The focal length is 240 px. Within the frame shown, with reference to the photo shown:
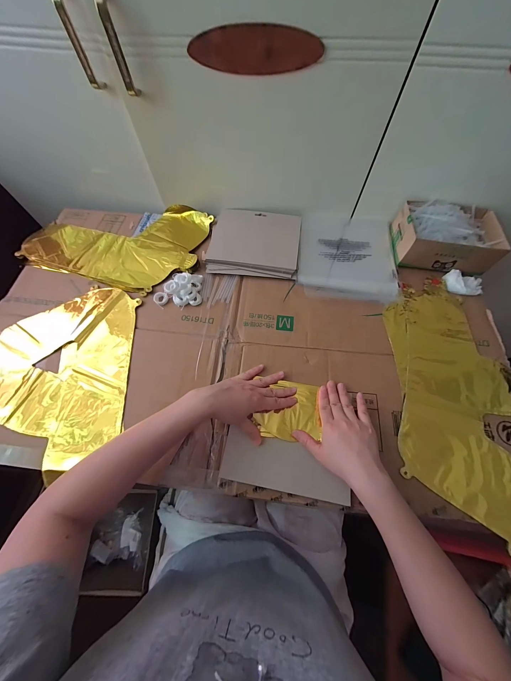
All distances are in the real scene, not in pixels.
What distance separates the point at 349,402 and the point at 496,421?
0.242 meters

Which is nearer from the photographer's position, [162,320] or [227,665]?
[227,665]

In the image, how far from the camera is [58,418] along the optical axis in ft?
1.306

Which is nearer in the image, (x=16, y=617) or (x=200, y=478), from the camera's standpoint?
(x=16, y=617)

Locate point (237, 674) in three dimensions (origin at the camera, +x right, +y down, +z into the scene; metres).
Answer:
(-0.014, 0.269, 0.193)

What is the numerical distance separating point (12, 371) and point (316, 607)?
0.596 m

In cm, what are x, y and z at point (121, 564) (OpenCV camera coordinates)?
(-44.2, 73.7, 79.2)

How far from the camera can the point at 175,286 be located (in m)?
0.484

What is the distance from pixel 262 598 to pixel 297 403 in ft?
0.782

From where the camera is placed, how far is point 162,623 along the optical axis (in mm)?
219

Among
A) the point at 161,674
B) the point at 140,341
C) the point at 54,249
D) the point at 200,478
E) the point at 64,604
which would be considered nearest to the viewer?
the point at 161,674

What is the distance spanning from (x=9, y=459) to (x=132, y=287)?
34.8cm

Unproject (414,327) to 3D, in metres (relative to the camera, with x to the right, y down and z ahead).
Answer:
(0.308, -0.025, 0.465)

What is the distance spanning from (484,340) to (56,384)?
784 millimetres

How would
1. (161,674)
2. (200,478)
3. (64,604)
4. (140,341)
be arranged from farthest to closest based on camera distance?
1. (140,341)
2. (200,478)
3. (64,604)
4. (161,674)

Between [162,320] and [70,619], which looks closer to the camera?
[70,619]

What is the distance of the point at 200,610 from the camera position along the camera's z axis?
0.779 ft

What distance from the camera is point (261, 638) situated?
8.76 inches

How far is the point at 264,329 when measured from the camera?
1.536ft

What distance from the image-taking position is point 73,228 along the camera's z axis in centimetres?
59.0

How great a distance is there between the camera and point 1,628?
175 mm

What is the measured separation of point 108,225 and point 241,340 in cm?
46.8

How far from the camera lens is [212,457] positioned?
379mm
